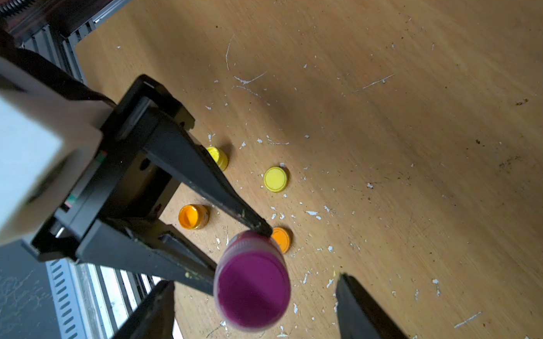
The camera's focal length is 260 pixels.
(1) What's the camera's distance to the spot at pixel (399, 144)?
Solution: ~35.4 cm
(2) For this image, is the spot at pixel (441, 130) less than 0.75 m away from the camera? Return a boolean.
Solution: true
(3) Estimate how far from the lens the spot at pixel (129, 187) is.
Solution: ~13.3 cm
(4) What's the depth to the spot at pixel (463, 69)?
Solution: ~35.7 cm
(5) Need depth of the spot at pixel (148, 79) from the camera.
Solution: ~13.7 cm
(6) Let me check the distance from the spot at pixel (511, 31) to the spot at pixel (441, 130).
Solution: ~15.7 cm
